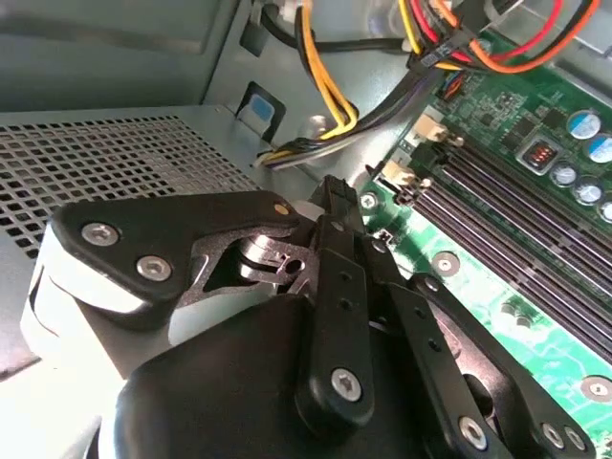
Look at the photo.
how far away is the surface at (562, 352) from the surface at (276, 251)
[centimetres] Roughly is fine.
13 cm or so.
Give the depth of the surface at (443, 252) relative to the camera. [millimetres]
165 mm, roughly.
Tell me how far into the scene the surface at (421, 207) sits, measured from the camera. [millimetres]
157 mm.
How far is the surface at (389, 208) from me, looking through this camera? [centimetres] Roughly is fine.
About 17 cm from the camera.
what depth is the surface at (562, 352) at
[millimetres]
Maybe 152 mm.
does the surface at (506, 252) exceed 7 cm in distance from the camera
yes
